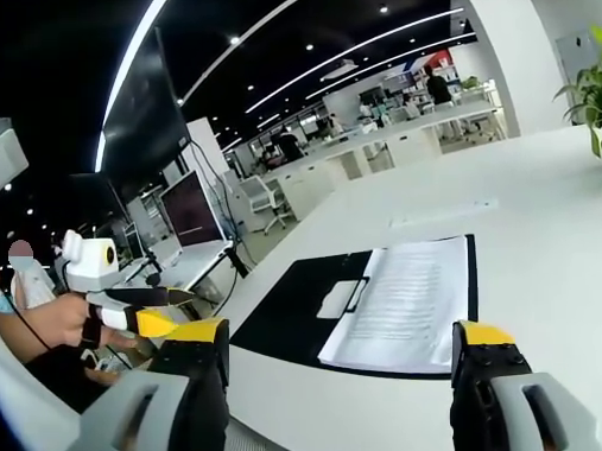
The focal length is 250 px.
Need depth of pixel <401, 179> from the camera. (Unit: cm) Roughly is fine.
About 94 centimetres
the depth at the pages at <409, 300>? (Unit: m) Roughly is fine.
About 0.36 metres
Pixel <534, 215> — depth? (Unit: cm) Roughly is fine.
About 35 centimetres
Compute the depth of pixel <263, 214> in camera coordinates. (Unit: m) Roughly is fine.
About 3.71 metres
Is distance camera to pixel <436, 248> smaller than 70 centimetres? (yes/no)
Yes
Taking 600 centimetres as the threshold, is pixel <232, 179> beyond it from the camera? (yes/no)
No
